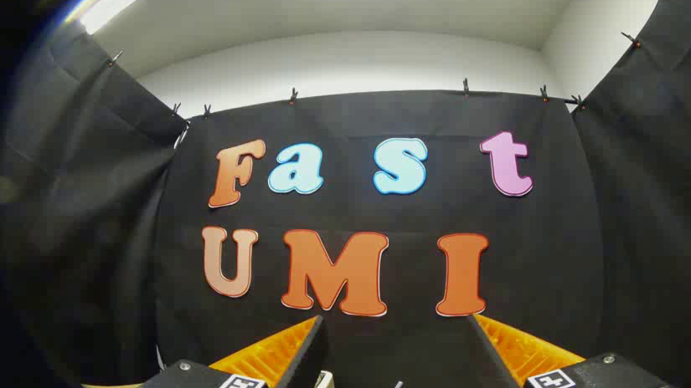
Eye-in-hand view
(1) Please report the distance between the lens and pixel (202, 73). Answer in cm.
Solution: 204.4 cm
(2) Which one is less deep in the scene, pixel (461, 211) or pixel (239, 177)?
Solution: pixel (461, 211)
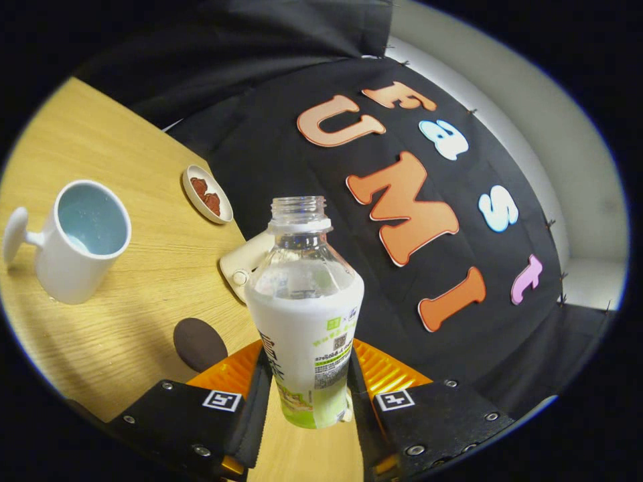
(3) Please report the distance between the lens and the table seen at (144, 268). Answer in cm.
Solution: 21.0 cm
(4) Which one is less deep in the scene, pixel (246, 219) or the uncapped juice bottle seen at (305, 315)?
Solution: the uncapped juice bottle seen at (305, 315)
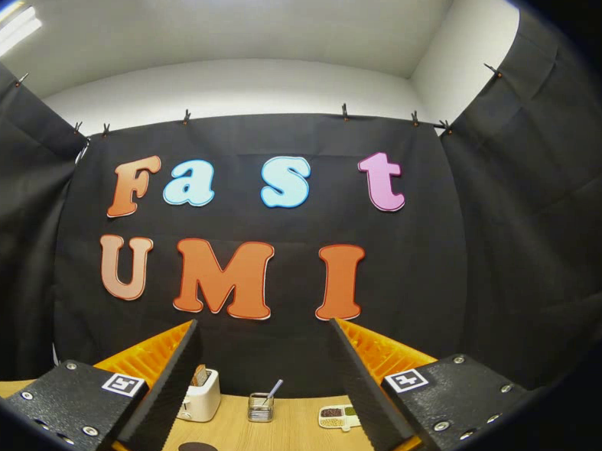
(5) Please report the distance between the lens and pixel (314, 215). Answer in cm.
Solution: 80.3 cm
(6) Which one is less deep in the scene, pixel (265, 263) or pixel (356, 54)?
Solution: pixel (265, 263)
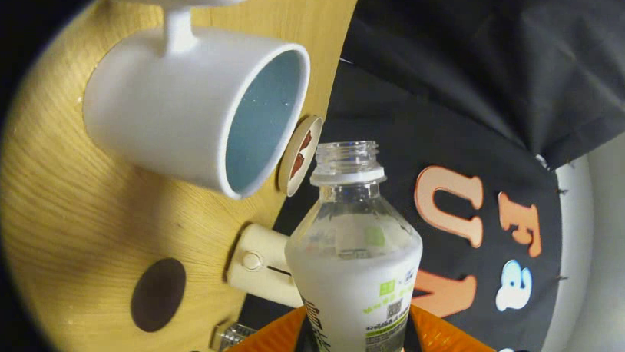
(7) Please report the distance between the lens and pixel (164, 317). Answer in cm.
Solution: 18.9 cm
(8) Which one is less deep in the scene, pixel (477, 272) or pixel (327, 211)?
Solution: pixel (327, 211)
